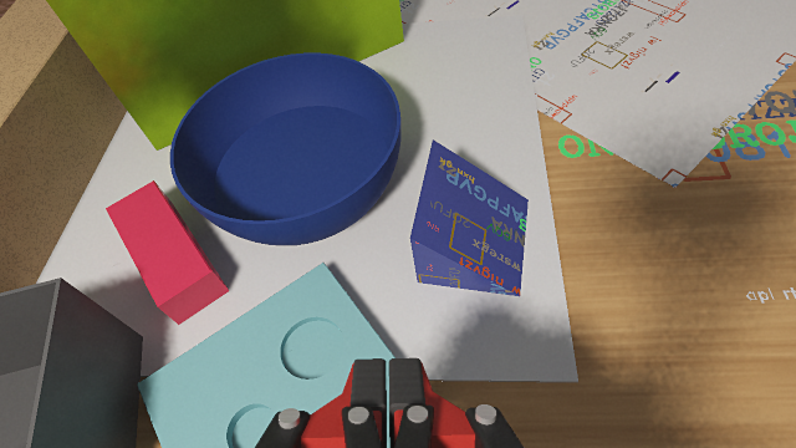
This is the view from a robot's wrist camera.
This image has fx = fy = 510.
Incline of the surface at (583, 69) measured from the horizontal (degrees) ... 0
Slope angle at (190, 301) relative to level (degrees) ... 90
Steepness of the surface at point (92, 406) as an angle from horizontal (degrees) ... 90
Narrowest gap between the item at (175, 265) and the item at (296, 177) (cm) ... 1.0
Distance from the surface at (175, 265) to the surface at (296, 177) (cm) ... 8.8
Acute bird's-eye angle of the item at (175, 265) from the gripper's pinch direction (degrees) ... 54
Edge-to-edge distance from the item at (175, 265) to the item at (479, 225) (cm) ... 10.1
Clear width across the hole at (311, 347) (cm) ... 3.0
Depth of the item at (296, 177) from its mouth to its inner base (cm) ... 3.5
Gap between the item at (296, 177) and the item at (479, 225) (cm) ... 2.0
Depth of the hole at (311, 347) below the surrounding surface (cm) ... 0.4
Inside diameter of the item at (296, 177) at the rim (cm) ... 12.8
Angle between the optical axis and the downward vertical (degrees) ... 35
